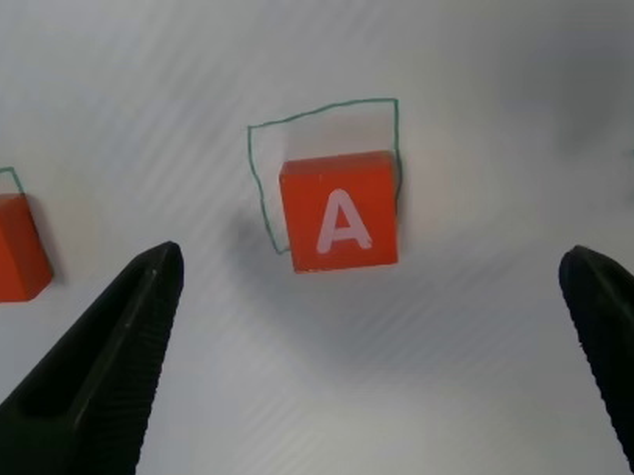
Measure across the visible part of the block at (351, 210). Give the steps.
Real span ≈ 2.9 cm
Opposite edges: (285, 217), (395, 206)
Apparent span = √((395 - 285)² + (217 - 206)²) = 111 px
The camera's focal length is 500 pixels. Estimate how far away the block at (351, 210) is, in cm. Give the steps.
Distance from the camera = focal length × real span / apparent span = 500 × 2.9 / 111 = 13.1 cm
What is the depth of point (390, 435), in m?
0.189
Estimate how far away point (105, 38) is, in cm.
12.9
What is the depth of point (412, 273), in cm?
15.9
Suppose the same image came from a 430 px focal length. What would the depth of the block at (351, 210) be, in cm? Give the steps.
Distance from the camera = focal length × real span / apparent span = 430 × 2.9 / 111 = 11.2 cm
